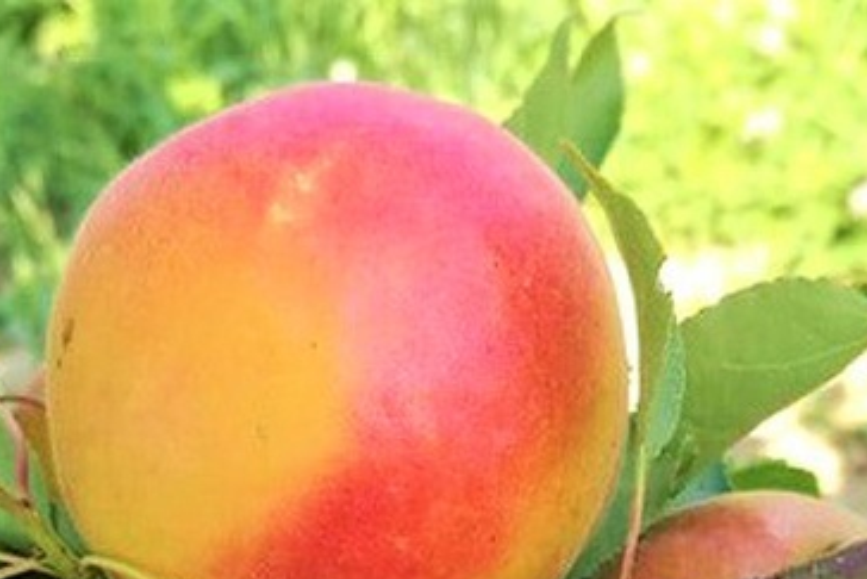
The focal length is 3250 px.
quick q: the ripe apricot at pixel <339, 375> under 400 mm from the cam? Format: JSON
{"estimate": true}

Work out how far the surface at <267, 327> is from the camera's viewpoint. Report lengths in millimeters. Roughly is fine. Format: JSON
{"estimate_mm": 303}

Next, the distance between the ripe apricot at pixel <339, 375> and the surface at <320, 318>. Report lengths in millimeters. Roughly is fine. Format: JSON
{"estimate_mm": 6}

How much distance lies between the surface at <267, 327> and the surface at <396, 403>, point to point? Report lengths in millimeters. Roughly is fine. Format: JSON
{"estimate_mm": 14}

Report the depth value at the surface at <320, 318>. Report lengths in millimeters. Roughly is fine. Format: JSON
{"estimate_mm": 302}

